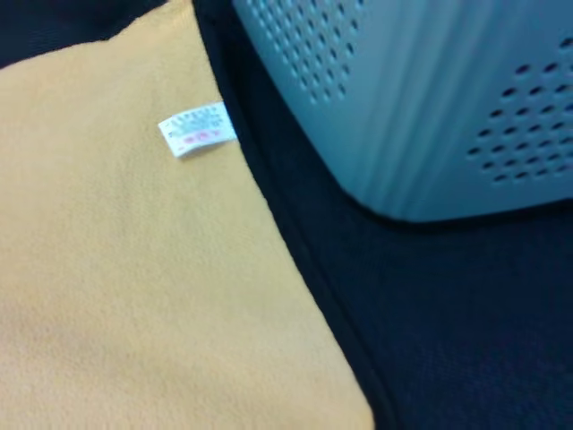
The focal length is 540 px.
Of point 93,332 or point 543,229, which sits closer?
point 93,332

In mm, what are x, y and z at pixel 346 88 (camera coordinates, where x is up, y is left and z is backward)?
(54, -23, -227)

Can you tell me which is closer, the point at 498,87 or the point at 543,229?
the point at 498,87

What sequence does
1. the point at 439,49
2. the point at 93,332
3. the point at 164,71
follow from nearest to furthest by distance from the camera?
the point at 439,49 < the point at 93,332 < the point at 164,71

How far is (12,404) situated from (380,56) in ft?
0.595

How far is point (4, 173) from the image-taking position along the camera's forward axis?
0.253 meters

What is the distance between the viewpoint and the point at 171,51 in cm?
31.9

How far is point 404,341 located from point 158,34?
230 millimetres

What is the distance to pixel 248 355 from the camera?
8.45 inches

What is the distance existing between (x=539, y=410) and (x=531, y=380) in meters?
0.012

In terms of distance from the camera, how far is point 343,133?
0.243 m

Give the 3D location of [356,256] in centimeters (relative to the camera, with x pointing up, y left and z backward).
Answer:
(-1.9, -3.0, -25.1)

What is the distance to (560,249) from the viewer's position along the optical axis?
26.8 cm

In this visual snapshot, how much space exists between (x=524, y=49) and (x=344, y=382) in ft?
0.444

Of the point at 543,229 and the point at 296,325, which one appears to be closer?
the point at 296,325

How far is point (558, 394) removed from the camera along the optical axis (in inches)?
8.77

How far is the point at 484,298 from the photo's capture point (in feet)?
0.807

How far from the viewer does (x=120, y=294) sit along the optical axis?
224 millimetres

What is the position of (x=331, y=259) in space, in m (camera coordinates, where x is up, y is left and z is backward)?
(-0.020, -0.018, -0.249)

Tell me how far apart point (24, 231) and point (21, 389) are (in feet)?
0.229

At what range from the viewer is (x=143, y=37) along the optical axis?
0.327 meters

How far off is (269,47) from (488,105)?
0.458 ft

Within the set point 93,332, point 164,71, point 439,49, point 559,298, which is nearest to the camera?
point 439,49
